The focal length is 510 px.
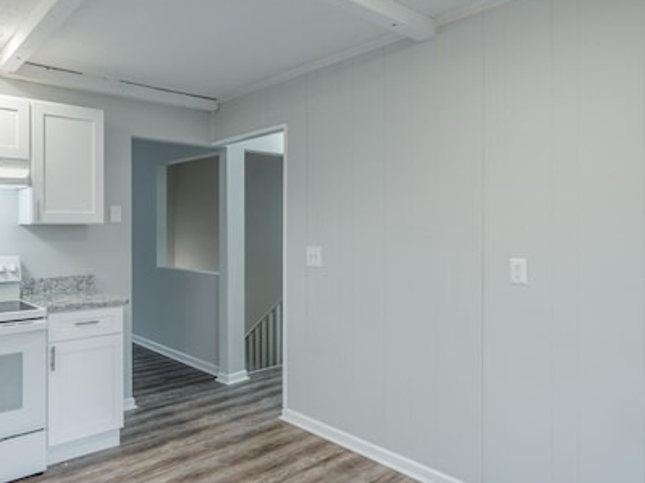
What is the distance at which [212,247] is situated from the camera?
194 inches

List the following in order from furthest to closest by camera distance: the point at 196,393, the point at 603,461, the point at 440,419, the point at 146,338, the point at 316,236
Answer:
the point at 146,338, the point at 196,393, the point at 316,236, the point at 440,419, the point at 603,461

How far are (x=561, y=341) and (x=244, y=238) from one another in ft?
10.5

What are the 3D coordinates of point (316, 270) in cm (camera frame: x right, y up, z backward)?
(-5, -19, -346)

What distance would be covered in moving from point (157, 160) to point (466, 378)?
4.19m

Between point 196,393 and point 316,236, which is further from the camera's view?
point 196,393

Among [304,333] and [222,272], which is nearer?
[304,333]

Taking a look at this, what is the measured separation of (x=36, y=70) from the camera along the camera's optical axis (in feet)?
10.2

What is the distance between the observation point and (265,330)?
5040 millimetres

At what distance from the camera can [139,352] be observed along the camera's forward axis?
535 cm

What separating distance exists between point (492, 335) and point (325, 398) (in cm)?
128

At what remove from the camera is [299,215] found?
11.6ft

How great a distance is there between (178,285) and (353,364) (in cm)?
249

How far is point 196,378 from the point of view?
4.55 m

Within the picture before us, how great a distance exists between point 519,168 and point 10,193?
3033 millimetres

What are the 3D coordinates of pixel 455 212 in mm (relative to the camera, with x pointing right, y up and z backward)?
(664, 150, -2702)

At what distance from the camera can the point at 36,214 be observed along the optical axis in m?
3.02

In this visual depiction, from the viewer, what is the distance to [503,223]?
99.9 inches

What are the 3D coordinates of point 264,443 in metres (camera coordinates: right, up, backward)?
(-0.38, -1.29, -3.25)

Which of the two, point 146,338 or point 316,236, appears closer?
point 316,236

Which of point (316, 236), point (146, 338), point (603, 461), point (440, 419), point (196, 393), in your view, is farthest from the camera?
point (146, 338)

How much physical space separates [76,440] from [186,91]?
2.57m

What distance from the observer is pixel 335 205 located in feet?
10.8
